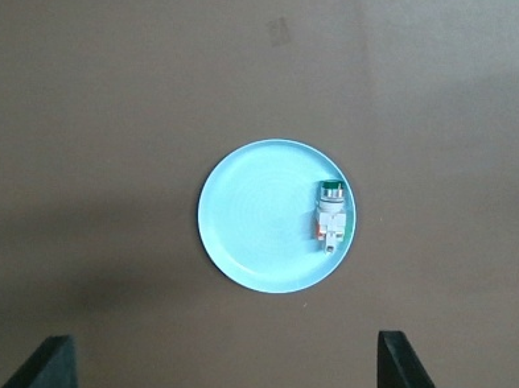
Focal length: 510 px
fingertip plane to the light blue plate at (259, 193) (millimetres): 445
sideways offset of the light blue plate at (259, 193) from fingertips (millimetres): 6 right
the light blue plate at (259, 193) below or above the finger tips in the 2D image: above
